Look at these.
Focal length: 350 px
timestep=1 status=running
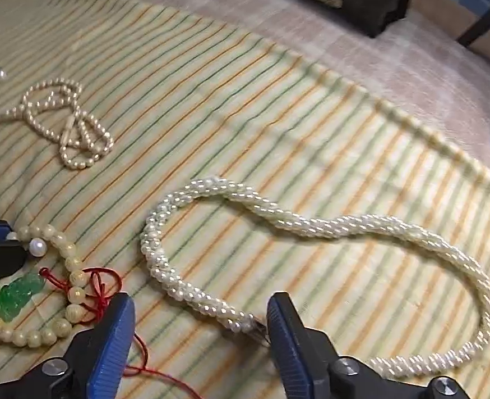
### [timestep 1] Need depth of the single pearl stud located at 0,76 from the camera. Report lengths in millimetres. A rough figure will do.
176 millimeters

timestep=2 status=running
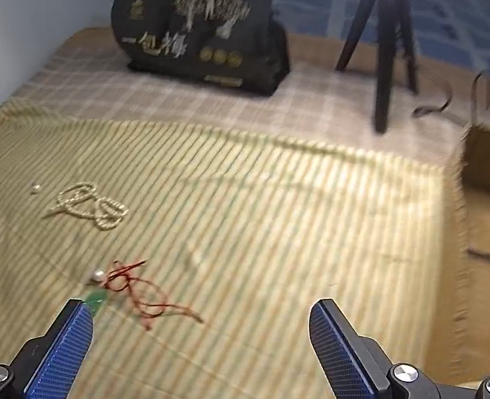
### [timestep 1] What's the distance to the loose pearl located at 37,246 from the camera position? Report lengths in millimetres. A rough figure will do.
132 millimeters

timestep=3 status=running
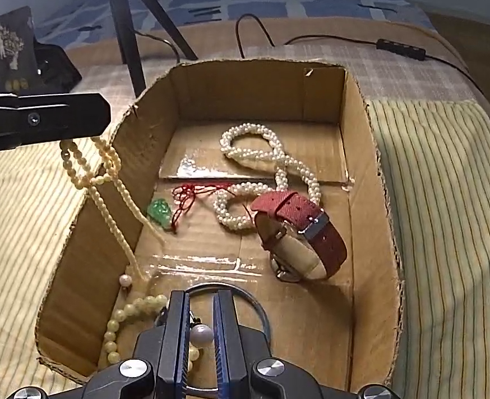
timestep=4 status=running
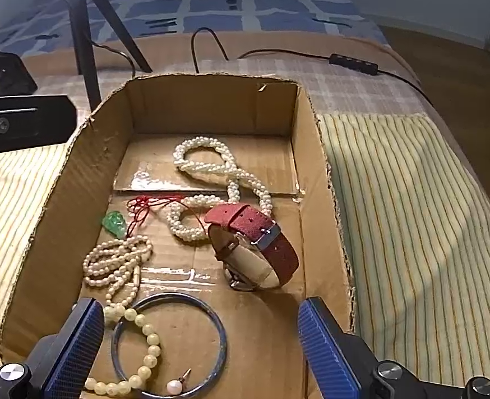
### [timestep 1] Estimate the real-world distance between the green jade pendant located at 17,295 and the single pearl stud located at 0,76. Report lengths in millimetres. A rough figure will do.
151 millimeters

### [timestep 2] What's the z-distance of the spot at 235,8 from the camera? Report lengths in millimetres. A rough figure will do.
329 millimeters

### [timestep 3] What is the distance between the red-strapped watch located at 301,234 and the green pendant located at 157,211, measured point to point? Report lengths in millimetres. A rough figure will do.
123 millimeters

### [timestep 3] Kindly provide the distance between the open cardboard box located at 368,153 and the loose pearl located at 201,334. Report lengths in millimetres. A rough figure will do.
152 millimeters

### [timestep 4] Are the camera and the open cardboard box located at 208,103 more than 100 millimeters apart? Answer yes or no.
Yes

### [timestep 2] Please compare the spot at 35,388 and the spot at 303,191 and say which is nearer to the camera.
The spot at 35,388

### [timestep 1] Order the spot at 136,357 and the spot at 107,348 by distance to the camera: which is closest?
The spot at 107,348

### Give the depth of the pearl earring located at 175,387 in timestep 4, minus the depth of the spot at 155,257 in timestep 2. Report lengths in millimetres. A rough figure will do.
-80 millimeters

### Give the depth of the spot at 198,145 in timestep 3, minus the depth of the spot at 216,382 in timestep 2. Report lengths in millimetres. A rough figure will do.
109 millimeters

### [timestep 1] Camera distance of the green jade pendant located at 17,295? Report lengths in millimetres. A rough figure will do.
122 millimeters

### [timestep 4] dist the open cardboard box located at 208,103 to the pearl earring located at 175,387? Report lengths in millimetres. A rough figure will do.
233 millimeters

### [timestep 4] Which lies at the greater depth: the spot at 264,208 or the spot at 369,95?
The spot at 369,95

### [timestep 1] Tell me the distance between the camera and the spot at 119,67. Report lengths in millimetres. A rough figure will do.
188 millimeters

